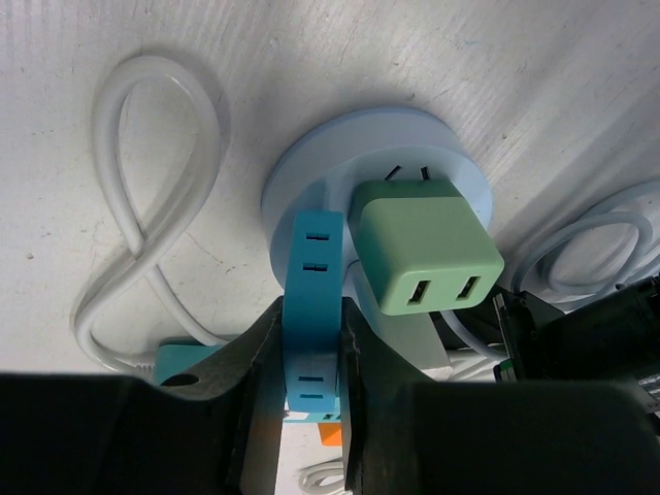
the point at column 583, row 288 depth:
314 millimetres
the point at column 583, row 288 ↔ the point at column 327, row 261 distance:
278 millimetres
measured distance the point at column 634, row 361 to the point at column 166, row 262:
222 millimetres
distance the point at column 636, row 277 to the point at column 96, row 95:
381 millimetres
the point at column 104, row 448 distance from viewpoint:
30 millimetres
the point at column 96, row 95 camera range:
133 millimetres
